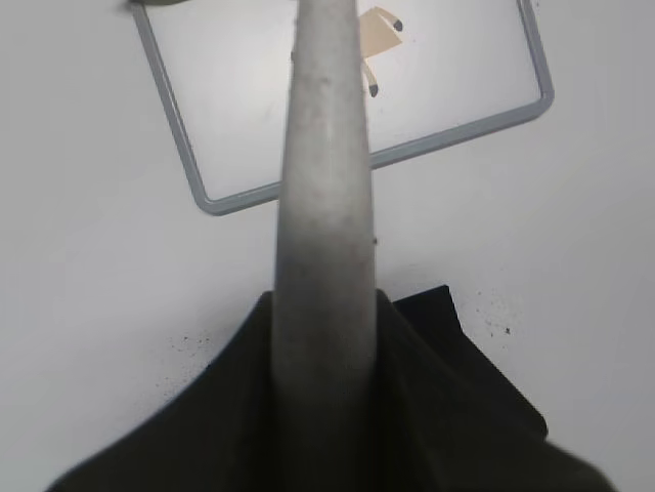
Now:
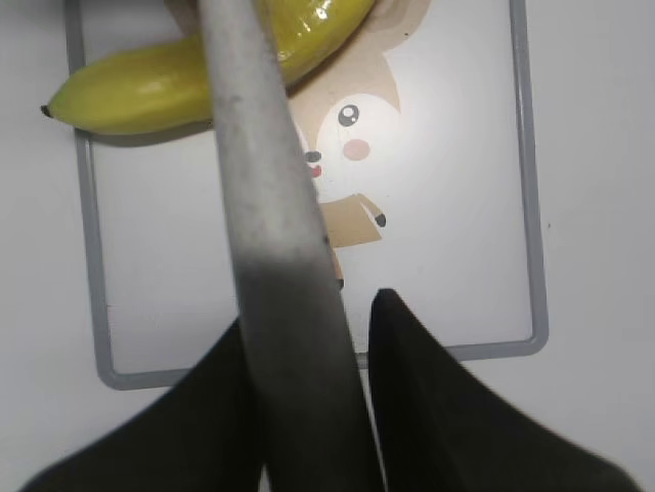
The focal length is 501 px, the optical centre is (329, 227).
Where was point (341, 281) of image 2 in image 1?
[375, 86]
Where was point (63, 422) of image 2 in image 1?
[174, 249]
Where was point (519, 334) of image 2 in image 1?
[529, 98]
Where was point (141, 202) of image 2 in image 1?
[197, 51]
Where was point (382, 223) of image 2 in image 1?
[399, 28]
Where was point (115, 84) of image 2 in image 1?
out of view
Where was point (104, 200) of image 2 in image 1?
[166, 55]
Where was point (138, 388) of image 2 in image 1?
[229, 207]
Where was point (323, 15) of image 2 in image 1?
out of view
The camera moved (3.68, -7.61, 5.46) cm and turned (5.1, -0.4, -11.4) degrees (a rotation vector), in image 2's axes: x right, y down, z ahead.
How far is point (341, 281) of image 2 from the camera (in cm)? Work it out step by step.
Match in image 1: (375, 86)
Lens distortion: small
Corrected for the turn = (375, 86) rotated by (-5.1, 0.4, 11.4) degrees = (400, 145)
Disparity in y = 145 - 281 = -136 px
Pixels from centre = 145 - 227 = -82 px
Depth = (focal length * move down - pixels from centre * move ahead) / disparity = (501 * (-7.61) - (-82) * 5.46) / (-136) = (-3812.61 - (-447.72)) / (-136) = -3364.89 / (-136) = 24.7 cm
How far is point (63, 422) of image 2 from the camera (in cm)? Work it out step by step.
Match in image 1: (174, 249)
Lens distortion: small
Corrected for the turn = (174, 249) rotated by (-5.1, 0.4, 11.4) degrees = (171, 263)
Disparity in y = 263 - 422 = -159 px
Pixels from centre = 263 - 227 = 36 px
Depth = (focal length * move down - pixels from centre * move ahead) / disparity = (501 * (-7.61) - 36 * 5.46) / (-159) = (-3812.61 - 196.56) / (-159) = -4009.17 / (-159) = 25.2 cm
